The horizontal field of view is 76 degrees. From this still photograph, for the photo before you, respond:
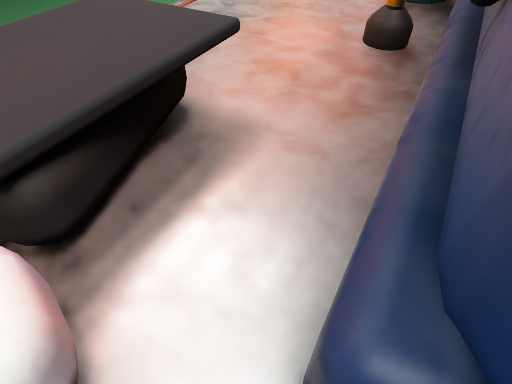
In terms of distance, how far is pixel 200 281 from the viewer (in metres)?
0.231

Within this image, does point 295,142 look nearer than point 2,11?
Yes

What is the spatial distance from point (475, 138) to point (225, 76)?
0.364m

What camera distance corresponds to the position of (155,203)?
0.284m

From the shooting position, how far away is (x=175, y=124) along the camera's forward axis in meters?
0.368

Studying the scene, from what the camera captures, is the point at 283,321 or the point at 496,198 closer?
the point at 496,198

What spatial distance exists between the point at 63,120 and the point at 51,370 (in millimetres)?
143

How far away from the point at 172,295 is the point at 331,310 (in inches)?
5.14

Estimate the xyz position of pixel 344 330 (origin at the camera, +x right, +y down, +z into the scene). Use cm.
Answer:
(3.1, 4.9, 11.4)

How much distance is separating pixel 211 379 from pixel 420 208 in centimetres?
14.8

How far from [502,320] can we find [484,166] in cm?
5.0

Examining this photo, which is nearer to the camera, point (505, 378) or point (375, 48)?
point (505, 378)

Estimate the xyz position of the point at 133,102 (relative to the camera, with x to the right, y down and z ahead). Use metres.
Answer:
(-0.107, -0.078, 0.285)

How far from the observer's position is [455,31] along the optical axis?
30.4 cm

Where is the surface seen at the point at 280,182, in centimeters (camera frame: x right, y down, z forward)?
(2.3, -0.9, 30.2)

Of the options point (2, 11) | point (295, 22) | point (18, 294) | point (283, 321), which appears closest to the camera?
point (18, 294)

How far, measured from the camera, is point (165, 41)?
294 mm

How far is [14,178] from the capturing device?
20.0 cm

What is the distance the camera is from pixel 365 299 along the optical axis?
119mm

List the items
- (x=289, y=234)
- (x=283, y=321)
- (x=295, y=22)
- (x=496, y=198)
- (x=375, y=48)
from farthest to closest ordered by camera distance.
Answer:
1. (x=295, y=22)
2. (x=375, y=48)
3. (x=289, y=234)
4. (x=283, y=321)
5. (x=496, y=198)

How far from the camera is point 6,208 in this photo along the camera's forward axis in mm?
203

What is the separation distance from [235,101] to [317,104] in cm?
10.1

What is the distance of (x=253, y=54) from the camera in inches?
19.72
